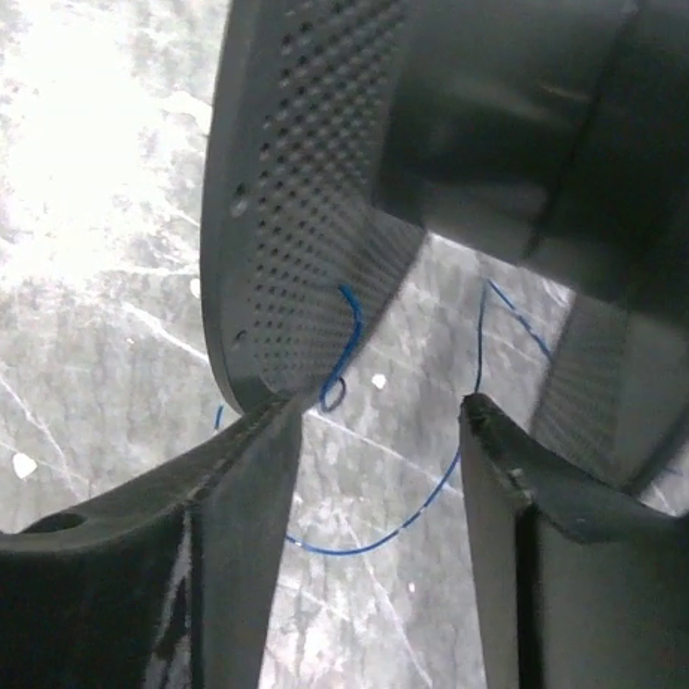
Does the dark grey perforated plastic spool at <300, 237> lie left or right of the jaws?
left

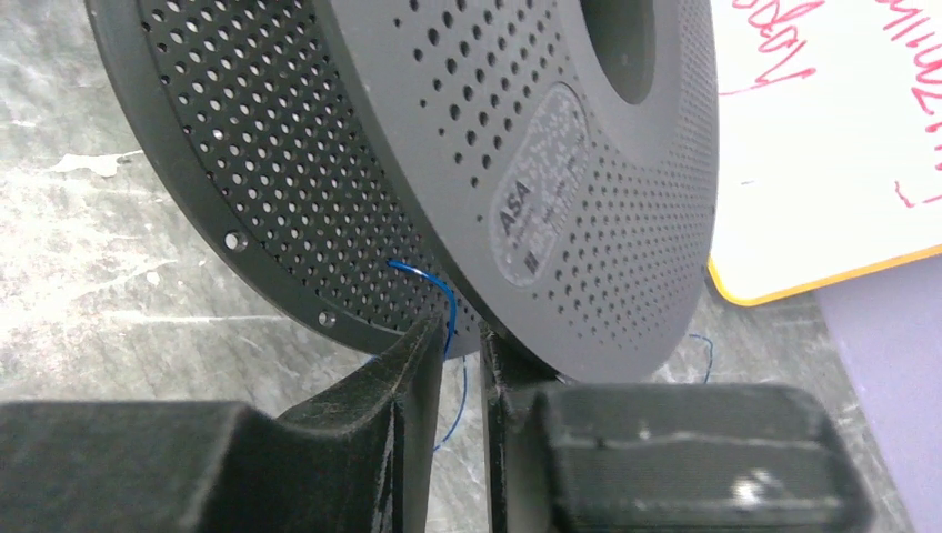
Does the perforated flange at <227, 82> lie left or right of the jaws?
left

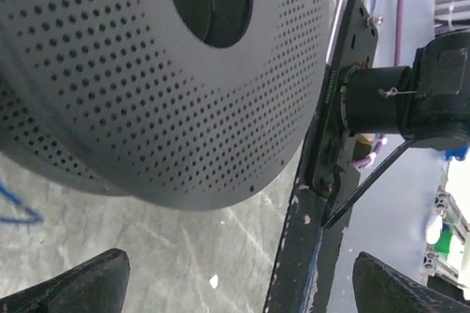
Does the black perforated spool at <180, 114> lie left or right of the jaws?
left

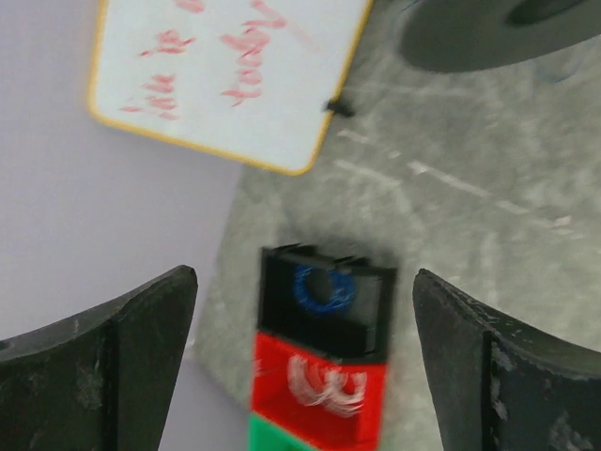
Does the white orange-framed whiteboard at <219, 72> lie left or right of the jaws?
left

